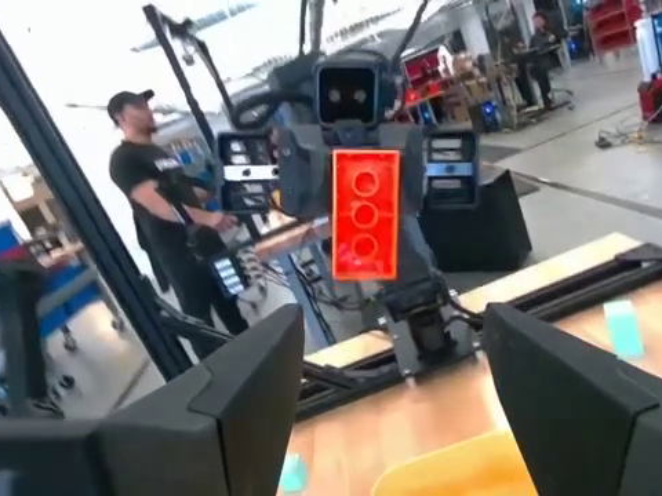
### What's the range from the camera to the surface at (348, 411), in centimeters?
That's 64.5 centimeters.

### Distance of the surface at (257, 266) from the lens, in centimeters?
Depth: 194.9 centimeters.

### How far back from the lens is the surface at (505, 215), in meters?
About 2.394 meters from the camera.

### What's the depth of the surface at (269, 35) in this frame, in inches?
Somewhere near 178.9 inches.

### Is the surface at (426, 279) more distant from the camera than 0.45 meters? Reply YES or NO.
YES

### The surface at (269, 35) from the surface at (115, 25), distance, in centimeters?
My estimate is 141.7 centimeters.

